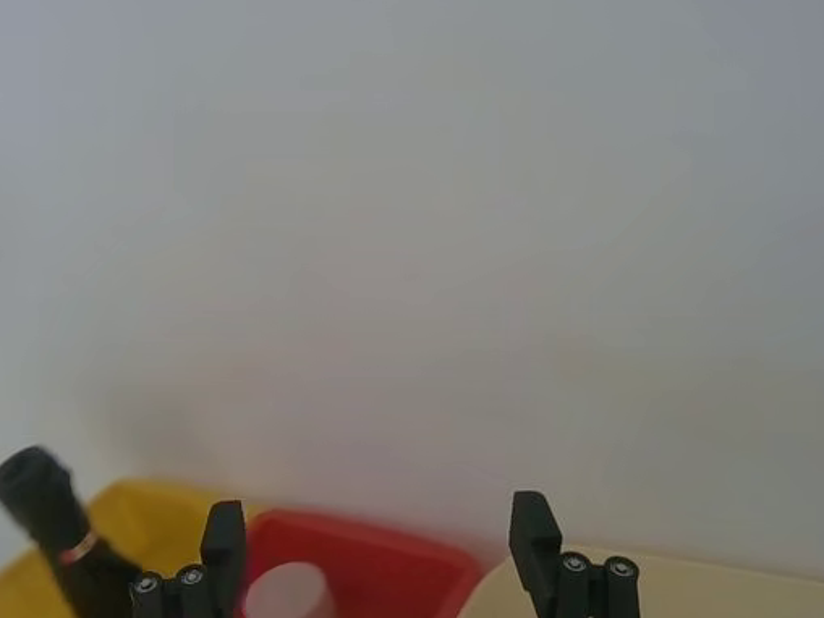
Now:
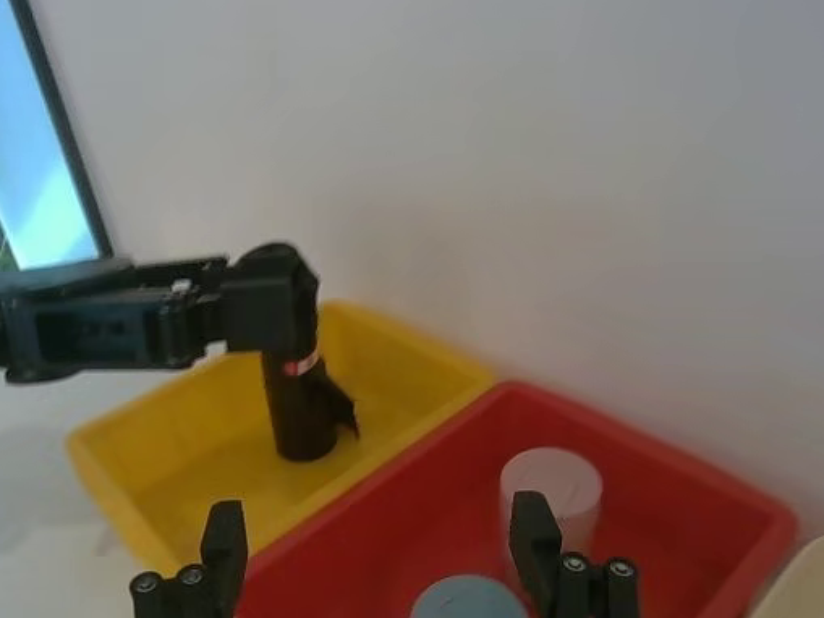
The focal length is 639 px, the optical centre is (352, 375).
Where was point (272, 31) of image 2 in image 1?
[2, 271]
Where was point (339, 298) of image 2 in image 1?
[128, 477]
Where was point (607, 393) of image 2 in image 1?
[343, 500]
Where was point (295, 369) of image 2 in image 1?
[71, 556]
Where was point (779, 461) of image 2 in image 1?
[471, 519]
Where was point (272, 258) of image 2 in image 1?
[23, 461]
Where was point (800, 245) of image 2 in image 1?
[402, 355]
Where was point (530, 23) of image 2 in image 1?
[174, 238]
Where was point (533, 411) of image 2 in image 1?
[288, 534]
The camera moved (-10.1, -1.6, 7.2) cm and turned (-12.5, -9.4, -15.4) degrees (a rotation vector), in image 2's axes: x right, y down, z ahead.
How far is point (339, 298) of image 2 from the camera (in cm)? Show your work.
Same point in image 1: (128, 477)
Lens distortion: small
Without the rotation = (128, 477) rotated by (12.5, 9.4, 15.4) degrees = (240, 290)
Parallax in x = 240 - 339 = -99 px
Pixels from centre = 240 - 352 = -112 px
Depth = (focal length * move right - pixels from centre * move ahead) / parallax = (639 * (-10.1) - (-112) * 7.2) / (-99) = (-6453.9 - (-806.4)) / (-99) = -5647.5 / (-99) = 57.0 cm
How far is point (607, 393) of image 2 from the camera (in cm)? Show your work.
Same point in image 1: (343, 500)
Lens distortion: small
Without the rotation = (343, 500) rotated by (12.5, 9.4, 15.4) degrees = (433, 368)
Parallax in x = 433 - 607 = -174 px
Pixels from centre = 433 - 352 = 81 px
Depth = (focal length * move right - pixels from centre * move ahead) / parallax = (639 * (-10.1) - 81 * 7.2) / (-174) = (-6453.9 - 583.2) / (-174) = -7037.1 / (-174) = 40.4 cm
